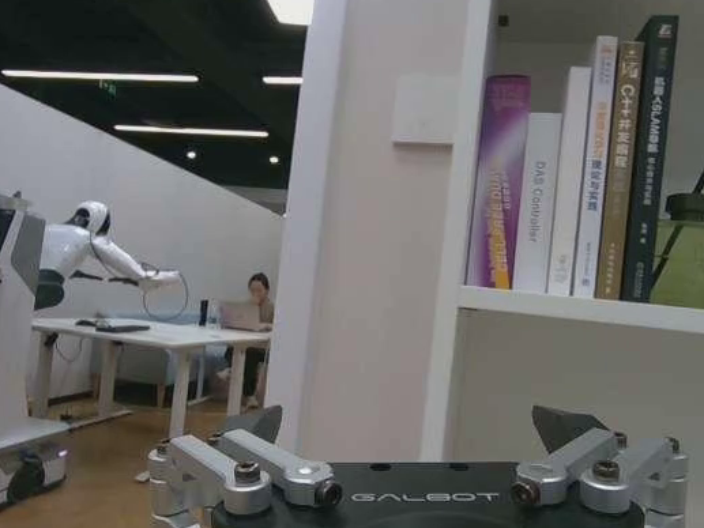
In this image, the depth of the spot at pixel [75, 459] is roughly 285 cm.
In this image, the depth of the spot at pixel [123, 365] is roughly 416 cm.
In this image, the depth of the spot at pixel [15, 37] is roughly 556 cm.
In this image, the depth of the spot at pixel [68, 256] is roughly 255 cm.
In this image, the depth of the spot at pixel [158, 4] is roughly 459 cm.
